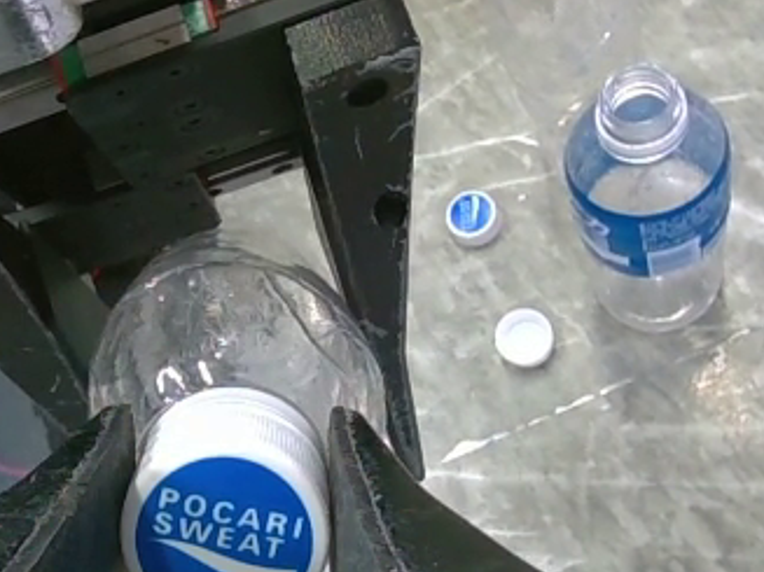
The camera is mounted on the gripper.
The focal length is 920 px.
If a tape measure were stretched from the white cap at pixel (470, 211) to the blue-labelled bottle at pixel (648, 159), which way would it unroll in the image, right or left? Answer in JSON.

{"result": "right"}

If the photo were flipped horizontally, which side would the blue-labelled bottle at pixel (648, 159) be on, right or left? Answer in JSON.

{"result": "left"}

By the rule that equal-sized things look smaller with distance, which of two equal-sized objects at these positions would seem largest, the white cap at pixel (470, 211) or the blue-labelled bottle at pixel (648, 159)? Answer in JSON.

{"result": "the blue-labelled bottle"}

